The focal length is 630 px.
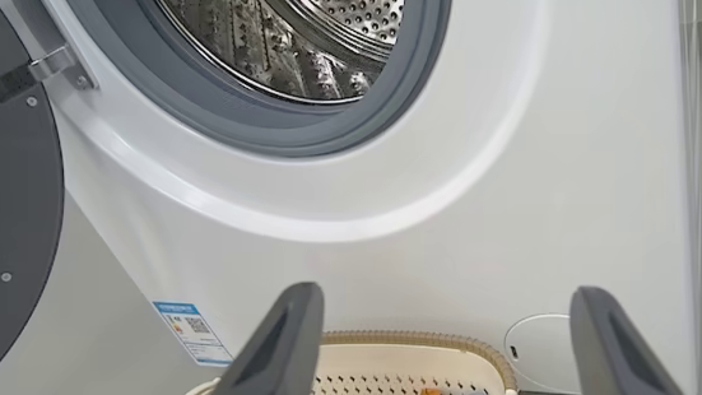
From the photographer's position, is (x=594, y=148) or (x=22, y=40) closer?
(x=594, y=148)

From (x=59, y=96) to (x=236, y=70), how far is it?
0.16 metres

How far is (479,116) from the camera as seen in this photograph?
0.45 meters

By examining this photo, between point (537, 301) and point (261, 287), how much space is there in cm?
28.2

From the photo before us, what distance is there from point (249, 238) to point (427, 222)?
0.621ft

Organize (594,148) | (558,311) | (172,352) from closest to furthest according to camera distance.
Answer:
1. (594,148)
2. (558,311)
3. (172,352)

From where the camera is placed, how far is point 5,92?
0.53 m

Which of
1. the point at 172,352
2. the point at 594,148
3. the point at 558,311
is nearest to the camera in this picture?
the point at 594,148

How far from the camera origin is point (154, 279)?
0.73 metres

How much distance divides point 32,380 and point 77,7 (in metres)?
0.64

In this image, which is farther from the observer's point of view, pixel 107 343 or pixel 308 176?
pixel 107 343

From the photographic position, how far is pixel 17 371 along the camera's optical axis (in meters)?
0.99

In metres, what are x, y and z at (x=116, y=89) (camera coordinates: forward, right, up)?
(0.577, -0.202, 0.093)

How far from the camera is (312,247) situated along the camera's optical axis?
0.58m

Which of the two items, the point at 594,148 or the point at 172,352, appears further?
the point at 172,352

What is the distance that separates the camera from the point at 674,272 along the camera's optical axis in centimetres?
43.3

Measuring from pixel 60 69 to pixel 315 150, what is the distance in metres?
0.23

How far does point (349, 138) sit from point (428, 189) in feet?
0.25

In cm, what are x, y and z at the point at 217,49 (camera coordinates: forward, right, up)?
(58.6, -11.8, 13.3)

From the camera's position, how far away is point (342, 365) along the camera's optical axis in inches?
23.31

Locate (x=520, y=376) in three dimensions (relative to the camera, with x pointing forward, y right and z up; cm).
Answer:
(57.2, 15.8, -16.8)

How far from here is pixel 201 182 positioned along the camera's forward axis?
610 mm

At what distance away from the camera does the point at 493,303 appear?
531 millimetres
